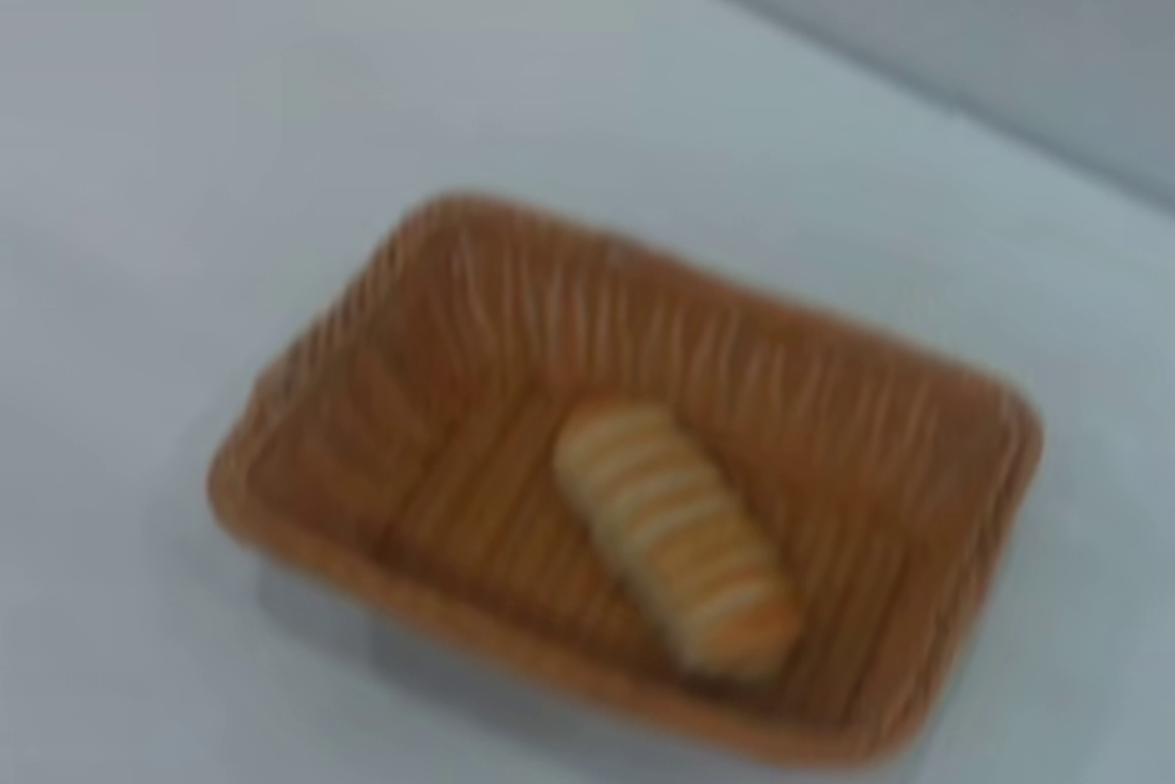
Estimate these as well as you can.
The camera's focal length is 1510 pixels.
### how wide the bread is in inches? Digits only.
2.4

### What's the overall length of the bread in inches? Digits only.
5.7

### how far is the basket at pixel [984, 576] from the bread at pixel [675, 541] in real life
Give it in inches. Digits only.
5.0

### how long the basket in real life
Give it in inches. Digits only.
11.5

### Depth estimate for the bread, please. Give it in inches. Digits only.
24.2

